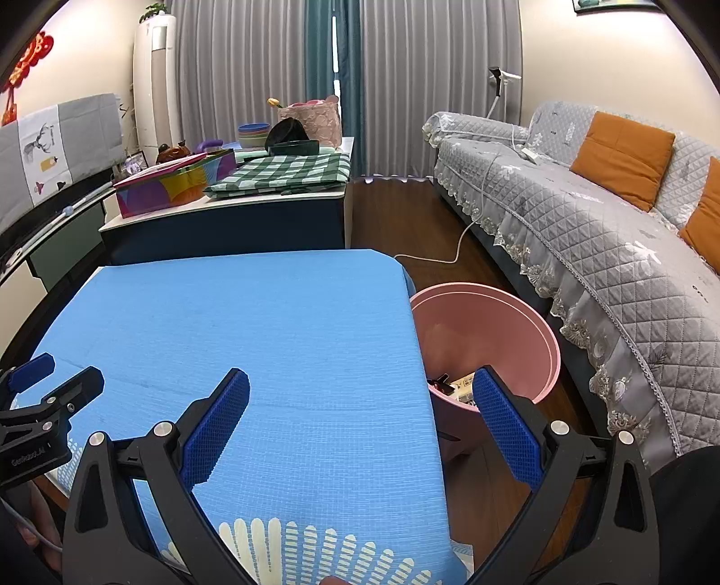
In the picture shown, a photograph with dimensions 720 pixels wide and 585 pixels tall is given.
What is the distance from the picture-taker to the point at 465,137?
56.67 inches

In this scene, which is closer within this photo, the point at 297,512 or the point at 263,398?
the point at 297,512

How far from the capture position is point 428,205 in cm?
160.3

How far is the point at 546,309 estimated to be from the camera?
0.635 m

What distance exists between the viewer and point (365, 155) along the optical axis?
2019 millimetres

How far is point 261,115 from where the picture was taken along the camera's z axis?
1.776 meters

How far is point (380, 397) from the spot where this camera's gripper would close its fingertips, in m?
0.136

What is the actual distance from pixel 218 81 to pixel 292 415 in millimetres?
2526

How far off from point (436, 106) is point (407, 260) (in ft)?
5.267

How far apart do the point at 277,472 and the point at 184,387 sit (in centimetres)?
14.5

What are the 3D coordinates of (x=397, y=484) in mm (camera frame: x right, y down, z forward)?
(30, 150, 181)

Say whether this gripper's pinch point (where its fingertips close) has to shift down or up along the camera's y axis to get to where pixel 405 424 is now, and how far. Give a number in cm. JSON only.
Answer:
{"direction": "down", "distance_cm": 7.8}

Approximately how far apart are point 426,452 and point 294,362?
0.531 ft

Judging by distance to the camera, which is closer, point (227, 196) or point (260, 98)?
point (227, 196)

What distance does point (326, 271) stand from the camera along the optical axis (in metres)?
0.424

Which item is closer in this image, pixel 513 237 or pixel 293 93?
pixel 513 237

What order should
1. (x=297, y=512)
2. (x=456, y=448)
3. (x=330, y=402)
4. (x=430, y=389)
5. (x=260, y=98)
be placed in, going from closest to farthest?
1. (x=297, y=512)
2. (x=330, y=402)
3. (x=430, y=389)
4. (x=456, y=448)
5. (x=260, y=98)

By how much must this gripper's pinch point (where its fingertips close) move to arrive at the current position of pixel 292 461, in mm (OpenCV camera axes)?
(-57, 103, 68)

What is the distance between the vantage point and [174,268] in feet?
1.456

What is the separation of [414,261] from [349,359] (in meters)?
0.809

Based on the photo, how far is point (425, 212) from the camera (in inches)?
58.87

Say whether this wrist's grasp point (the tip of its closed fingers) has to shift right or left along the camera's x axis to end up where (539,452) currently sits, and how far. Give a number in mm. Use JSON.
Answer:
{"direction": "right", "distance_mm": 50}

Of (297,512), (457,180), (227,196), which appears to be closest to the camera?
(297,512)

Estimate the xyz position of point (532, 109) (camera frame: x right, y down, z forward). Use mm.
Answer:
(1364, -1475, 1490)

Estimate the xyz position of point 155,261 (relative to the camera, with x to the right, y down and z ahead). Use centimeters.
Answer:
(-43.7, -7.4, 47.1)

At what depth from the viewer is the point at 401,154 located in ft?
6.662

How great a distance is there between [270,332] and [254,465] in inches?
6.44
